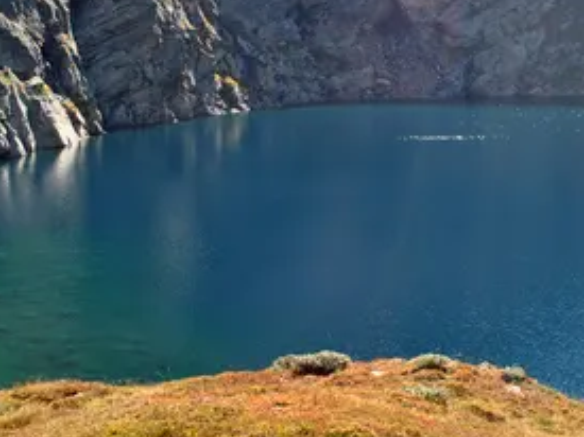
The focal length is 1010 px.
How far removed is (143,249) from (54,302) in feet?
51.8

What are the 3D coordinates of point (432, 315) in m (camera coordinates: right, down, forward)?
(8.54, 5.87, 61.07)

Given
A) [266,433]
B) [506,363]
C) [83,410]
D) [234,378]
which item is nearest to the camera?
[266,433]

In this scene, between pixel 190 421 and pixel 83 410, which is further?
pixel 83 410

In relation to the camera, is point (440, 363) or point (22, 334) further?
point (22, 334)

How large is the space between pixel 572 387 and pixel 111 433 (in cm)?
2999

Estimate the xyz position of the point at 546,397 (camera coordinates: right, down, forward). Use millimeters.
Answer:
(9564, 6732, 37557)

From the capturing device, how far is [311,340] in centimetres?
5656

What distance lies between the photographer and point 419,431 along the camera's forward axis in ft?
87.7

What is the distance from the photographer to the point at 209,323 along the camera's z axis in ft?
195

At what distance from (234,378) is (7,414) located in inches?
335

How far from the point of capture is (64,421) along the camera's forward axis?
29826 mm

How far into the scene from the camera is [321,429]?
2612 centimetres

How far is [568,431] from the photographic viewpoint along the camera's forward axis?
32464mm

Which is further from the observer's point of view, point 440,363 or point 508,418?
point 440,363

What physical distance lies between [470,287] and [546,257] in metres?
10.8

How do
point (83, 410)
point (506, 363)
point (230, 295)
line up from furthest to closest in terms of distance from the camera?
1. point (230, 295)
2. point (506, 363)
3. point (83, 410)

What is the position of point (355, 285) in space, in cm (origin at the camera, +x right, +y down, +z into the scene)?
(433, 450, 6803)

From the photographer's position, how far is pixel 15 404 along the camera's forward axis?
115 feet

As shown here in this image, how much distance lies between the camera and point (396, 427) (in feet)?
87.8

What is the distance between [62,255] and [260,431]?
53.3 m

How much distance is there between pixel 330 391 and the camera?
1276 inches

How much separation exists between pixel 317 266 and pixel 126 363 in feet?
76.8
